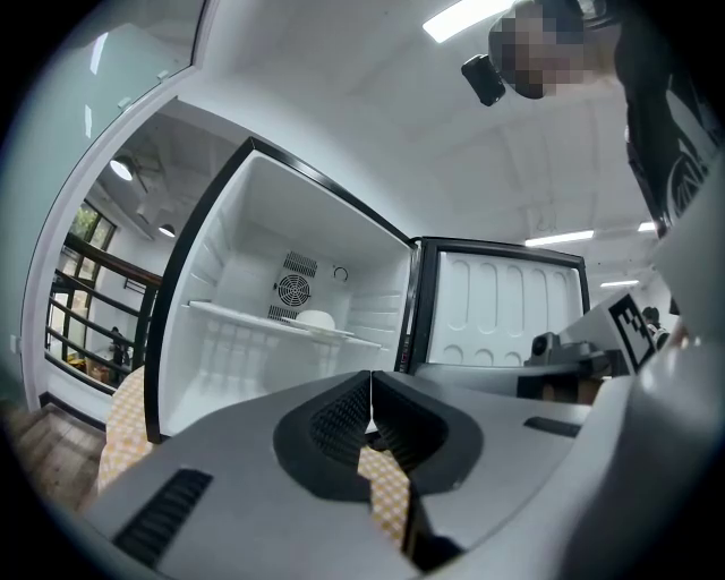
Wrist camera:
[request] As seen in the photo, which lies farther from the camera: the plate at <322, 330> or the point at <397, 278>?
[reply] The point at <397, 278>.
[request] What's the distance from my viewpoint to the point at <271, 377>, in cm?
[reply] ~36.1 centimetres.
[request] What's the camera depth reading for the point at <300, 344>, in cm?
[reply] ~41.9 centimetres.
[request] Need depth of the point at <520, 305> from the camera. Give it in cm.
[reply] ~27.3 centimetres.
[request] The point at <448, 274>: less than 20 centimetres from camera? Answer yes or no.
[reply] No.
